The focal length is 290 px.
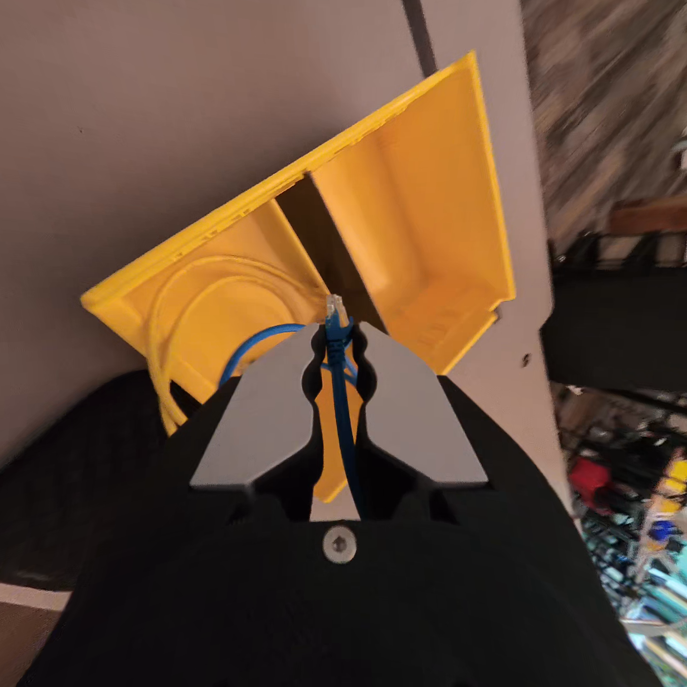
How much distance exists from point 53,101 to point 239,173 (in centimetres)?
10.7

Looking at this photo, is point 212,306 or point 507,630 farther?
point 212,306

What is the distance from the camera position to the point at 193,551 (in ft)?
0.162

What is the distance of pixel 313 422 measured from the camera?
7.9 cm

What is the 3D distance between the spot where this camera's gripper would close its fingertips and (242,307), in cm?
14.5

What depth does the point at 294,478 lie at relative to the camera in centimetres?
7.0

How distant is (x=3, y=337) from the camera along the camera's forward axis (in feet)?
0.603

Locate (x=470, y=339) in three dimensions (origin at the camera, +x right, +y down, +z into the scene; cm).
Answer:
(12.7, -0.4, 28.8)

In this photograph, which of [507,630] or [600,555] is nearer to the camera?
[507,630]

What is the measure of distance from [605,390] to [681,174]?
97.48 inches

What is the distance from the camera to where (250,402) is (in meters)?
0.085

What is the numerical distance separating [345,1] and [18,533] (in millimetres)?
473

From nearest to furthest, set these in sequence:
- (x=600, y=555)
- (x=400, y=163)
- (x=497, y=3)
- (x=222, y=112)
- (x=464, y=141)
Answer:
(x=222, y=112) < (x=464, y=141) < (x=400, y=163) < (x=497, y=3) < (x=600, y=555)

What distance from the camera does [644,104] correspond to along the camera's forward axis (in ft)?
6.953

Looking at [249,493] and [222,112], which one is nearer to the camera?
[249,493]

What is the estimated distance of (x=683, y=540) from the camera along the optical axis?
3943mm

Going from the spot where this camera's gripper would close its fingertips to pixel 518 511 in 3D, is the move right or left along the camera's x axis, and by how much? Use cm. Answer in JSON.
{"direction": "right", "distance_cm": 3.7}

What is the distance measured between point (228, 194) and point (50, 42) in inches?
4.41

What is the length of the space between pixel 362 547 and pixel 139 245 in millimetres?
243

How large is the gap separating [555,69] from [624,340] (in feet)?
5.439

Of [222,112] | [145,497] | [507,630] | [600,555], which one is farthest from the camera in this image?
[600,555]

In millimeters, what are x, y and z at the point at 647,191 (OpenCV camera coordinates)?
(2705, -1350, 2568)

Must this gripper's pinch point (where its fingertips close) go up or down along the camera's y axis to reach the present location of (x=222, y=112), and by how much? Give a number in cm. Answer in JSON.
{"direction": "up", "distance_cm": 16.5}

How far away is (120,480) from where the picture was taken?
0.225 m

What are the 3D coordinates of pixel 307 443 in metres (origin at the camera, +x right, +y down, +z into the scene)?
(-0.009, 0.025, 0.073)

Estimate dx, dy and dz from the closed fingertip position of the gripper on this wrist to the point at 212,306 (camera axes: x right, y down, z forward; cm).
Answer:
(-10.9, -2.5, 9.8)

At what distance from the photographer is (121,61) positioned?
18.0 centimetres
